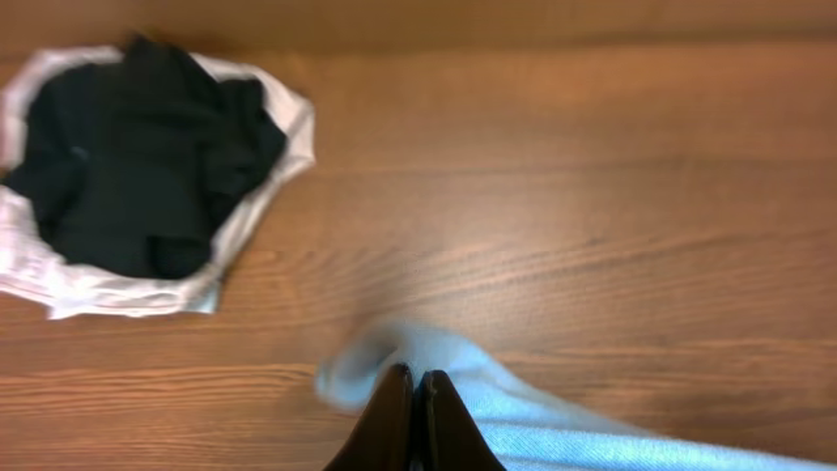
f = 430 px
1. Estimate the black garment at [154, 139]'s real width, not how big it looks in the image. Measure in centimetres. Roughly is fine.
Roughly 20 cm.
